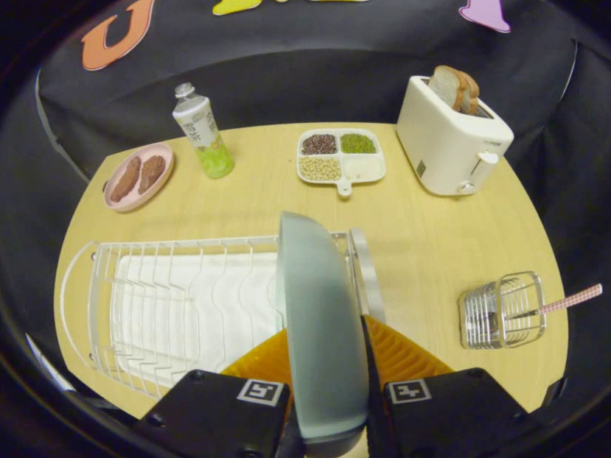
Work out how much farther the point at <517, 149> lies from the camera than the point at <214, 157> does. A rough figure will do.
196 mm farther.
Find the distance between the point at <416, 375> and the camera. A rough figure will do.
The camera is 71 mm from the point at <416, 375>.
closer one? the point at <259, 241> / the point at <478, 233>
The point at <259, 241> is the nearer one.
